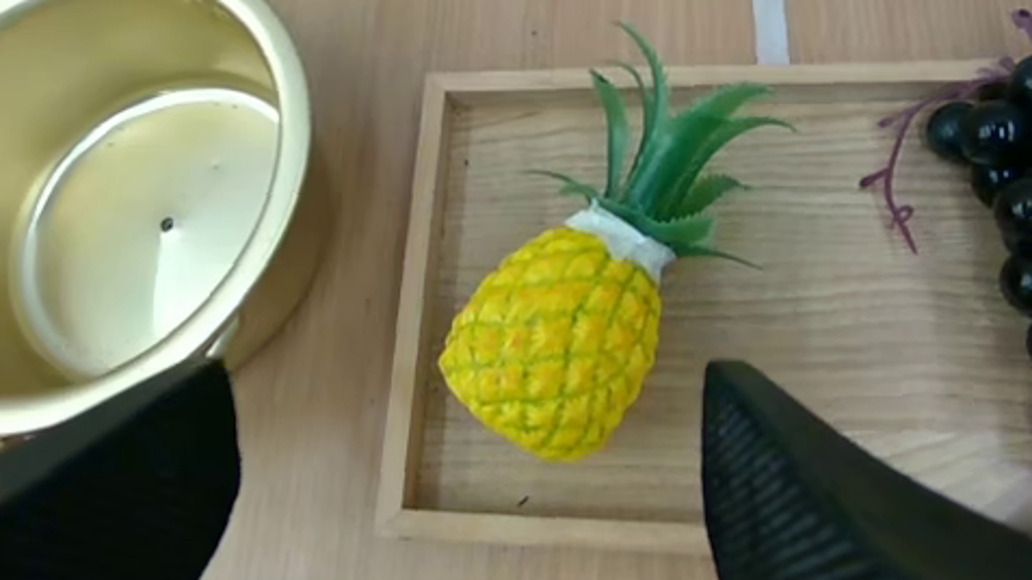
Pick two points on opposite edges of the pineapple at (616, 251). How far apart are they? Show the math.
Physical size: about 10.9 cm
Edges: (513, 439), (701, 98)
Size in pixels = sqrt((701 - 513)^2 + (439 - 98)^2) = 389 px
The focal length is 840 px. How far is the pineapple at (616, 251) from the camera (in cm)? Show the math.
Distance from the camera = focal length * physical size / size in pixels = 840 * 10.9 / 389 = 23.5 cm
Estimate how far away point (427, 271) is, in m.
0.29
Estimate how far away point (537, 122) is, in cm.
31.7
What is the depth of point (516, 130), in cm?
31.7
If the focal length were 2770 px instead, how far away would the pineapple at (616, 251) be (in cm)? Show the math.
Distance from the camera = focal length * physical size / size in pixels = 2770 * 10.9 / 389 = 77.6 cm
